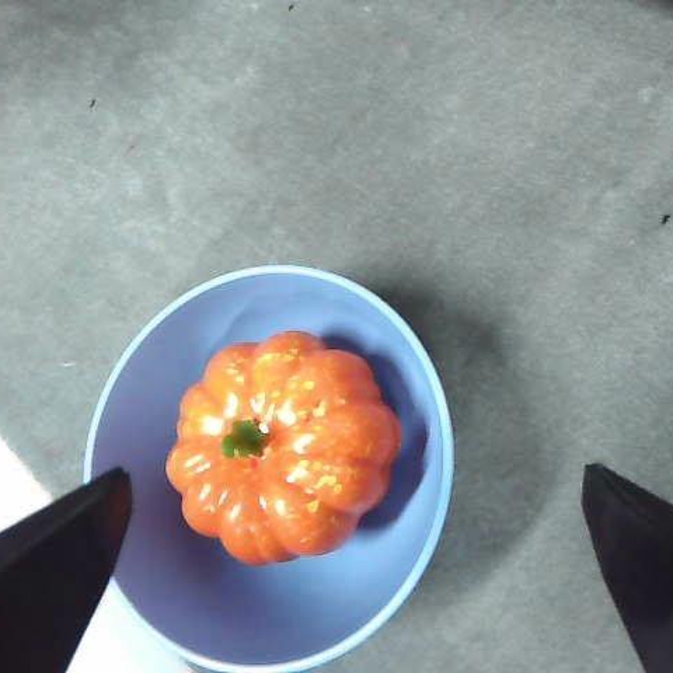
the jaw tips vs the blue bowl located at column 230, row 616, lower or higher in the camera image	higher
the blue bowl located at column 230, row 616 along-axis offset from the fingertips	7 centimeters
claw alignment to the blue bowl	left: 5 centimeters; down: 10 centimeters
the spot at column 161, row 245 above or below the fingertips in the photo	above
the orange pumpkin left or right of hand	left
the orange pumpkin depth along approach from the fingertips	8 centimeters
